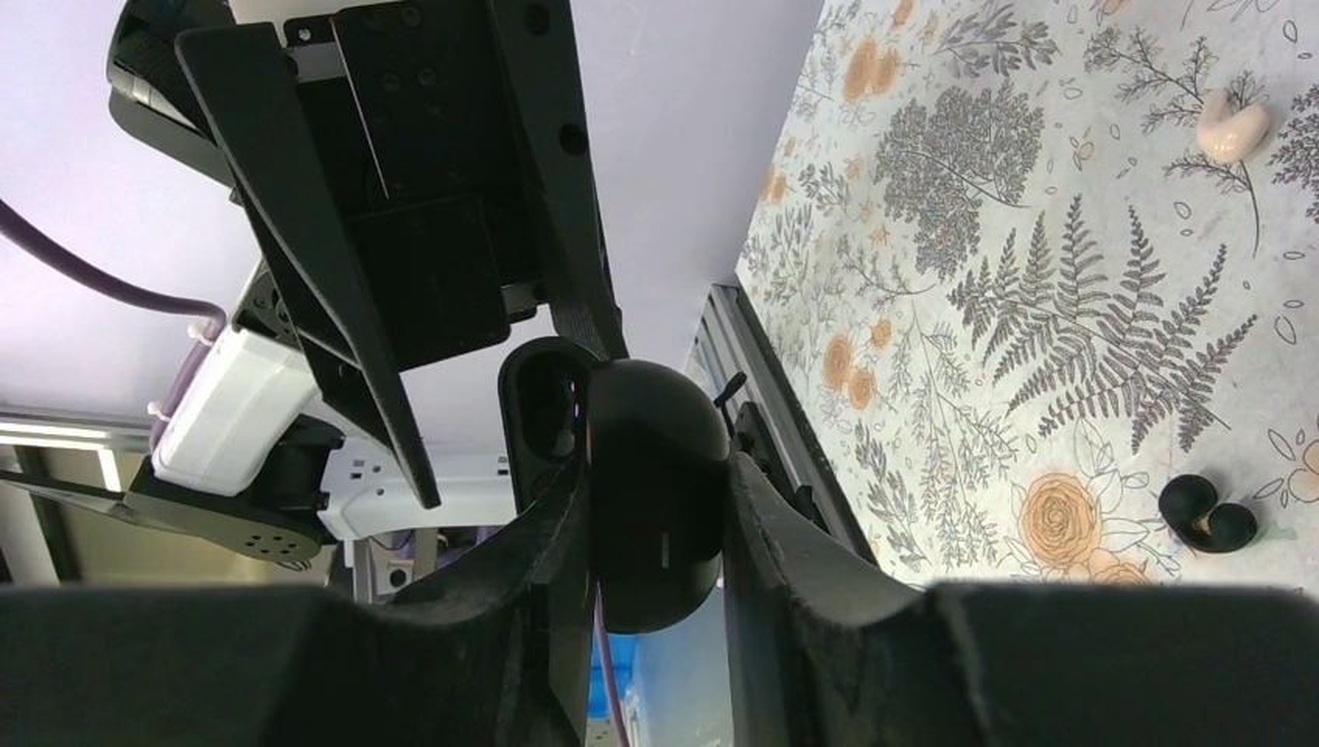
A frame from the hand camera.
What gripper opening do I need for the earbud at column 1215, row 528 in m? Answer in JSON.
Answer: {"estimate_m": 0.018}
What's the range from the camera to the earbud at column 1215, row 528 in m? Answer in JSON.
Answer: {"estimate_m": 0.210}
